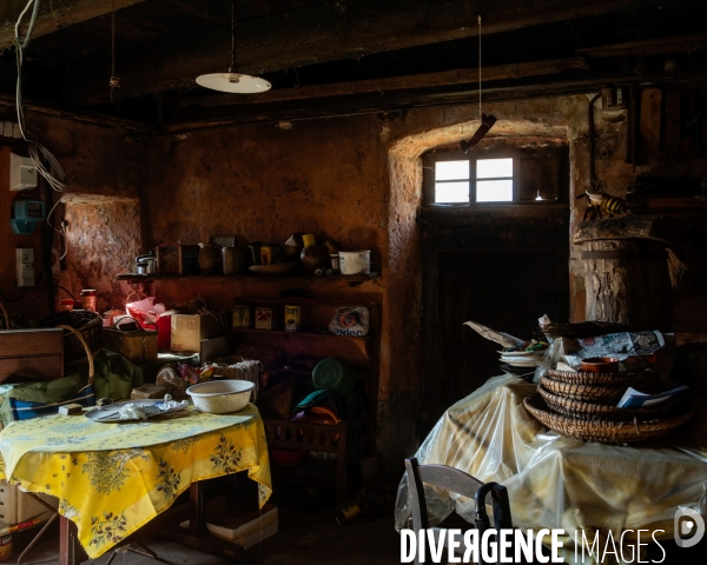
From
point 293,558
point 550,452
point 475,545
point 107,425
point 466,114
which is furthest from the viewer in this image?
point 466,114

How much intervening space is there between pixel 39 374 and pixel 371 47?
286 cm

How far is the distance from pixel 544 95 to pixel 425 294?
1890 millimetres

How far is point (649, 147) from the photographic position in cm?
394

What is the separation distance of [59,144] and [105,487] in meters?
3.34

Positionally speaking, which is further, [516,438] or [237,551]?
[237,551]

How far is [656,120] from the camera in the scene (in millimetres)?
3914

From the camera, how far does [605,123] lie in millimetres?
4055

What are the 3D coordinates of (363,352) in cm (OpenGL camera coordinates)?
(8, -56, -490)

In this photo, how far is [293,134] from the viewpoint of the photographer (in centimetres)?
510

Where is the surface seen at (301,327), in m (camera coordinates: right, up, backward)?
(-0.43, -0.37, -5.00)

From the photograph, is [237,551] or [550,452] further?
[237,551]

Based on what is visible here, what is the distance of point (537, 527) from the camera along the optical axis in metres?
2.31

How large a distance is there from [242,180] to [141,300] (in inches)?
59.5

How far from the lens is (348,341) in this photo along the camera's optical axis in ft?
16.3

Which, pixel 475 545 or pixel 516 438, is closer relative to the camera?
pixel 475 545

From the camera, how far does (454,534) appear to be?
79.7 inches

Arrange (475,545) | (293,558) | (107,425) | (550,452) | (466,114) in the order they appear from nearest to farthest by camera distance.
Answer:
(475,545), (550,452), (107,425), (293,558), (466,114)

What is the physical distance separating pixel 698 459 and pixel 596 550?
50cm

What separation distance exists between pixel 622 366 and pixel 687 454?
0.40 metres

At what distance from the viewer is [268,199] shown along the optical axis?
206 inches

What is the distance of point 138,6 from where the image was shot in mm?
3699

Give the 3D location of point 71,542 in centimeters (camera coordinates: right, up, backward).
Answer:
(-130, -120, -280)
